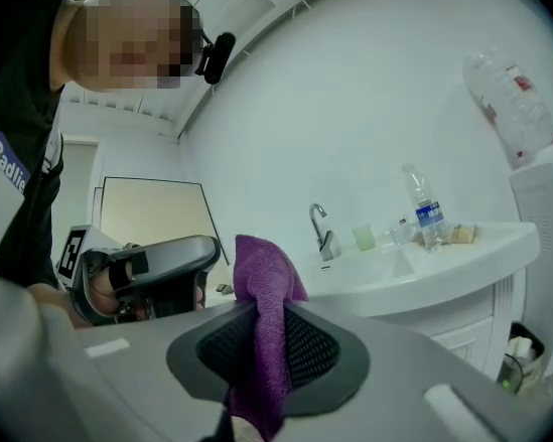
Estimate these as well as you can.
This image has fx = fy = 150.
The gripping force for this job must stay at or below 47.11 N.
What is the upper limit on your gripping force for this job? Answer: 47.11 N
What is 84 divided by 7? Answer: 84 divided by 7 is 12.
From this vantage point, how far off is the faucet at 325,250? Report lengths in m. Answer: about 0.668 metres
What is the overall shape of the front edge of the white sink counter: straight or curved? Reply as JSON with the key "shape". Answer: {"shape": "curved"}
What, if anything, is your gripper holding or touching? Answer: It is holding a purple cloth between its two dark pads.
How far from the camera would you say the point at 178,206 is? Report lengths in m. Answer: about 1.258 metres
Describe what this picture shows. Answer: A gripper with dark pads holds a purple cloth near a white sink with a faucet and plastic bottles, while a person on the left holds a handheld device.
